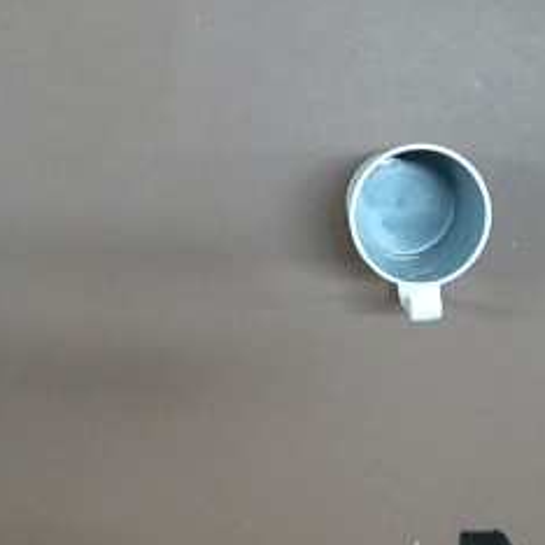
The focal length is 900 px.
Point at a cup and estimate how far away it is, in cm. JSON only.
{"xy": [420, 210], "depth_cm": 62.5}
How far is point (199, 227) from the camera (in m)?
0.636
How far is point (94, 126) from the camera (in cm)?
63.2
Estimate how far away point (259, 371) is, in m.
0.644
